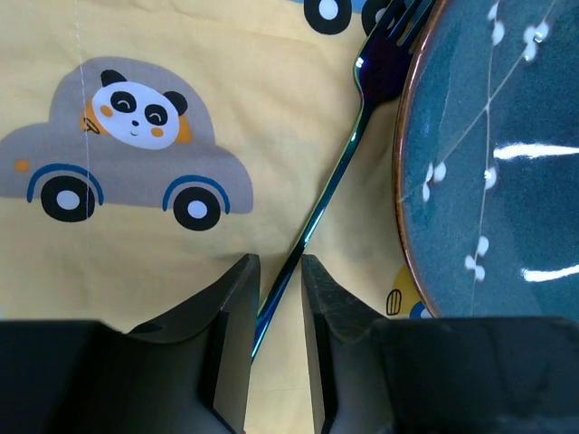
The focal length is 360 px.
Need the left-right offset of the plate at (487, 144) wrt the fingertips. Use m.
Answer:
Roughly 0.088 metres to the right.
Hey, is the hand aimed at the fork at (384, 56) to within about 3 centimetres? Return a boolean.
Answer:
False
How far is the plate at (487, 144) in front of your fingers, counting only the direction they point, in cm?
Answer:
3.7 centimetres along the approach axis.
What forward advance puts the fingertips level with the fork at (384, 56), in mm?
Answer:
56 millimetres in the pointing direction.
